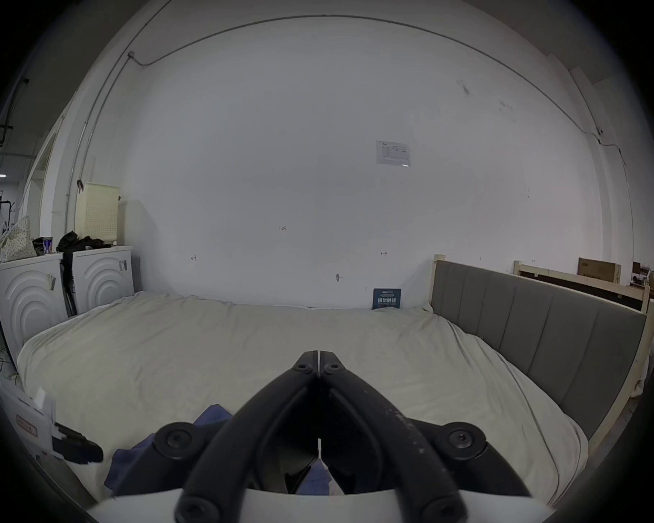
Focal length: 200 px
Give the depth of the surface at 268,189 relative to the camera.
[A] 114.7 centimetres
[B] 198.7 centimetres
[A] 114.7 centimetres
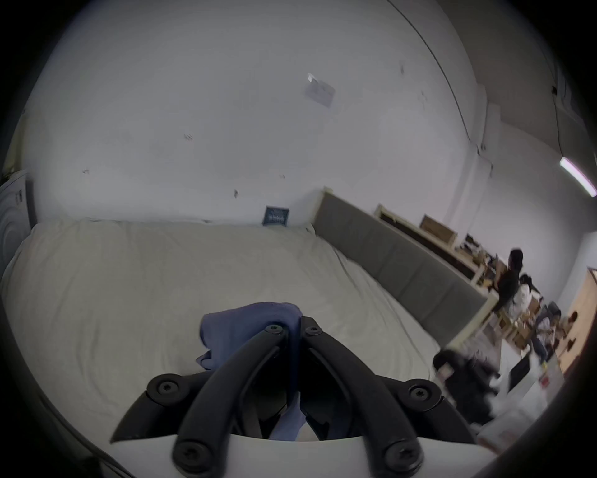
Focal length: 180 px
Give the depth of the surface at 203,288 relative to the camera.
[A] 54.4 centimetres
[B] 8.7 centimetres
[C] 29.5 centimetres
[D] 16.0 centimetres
[A] 54.4 centimetres
